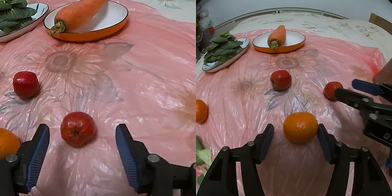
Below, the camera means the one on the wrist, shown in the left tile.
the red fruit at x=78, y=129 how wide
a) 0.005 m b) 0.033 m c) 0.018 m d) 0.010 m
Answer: b)
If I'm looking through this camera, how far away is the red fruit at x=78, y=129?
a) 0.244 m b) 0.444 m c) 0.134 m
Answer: c)
